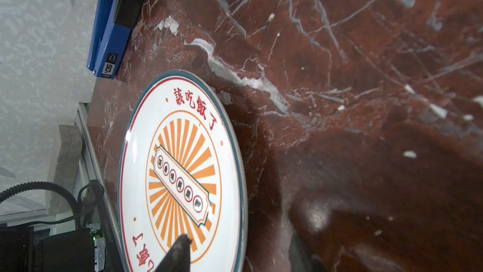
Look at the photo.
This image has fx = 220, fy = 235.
forward gap from fingertips along the tool axis to the outlined plate located at 181,185 ... 2.9in.
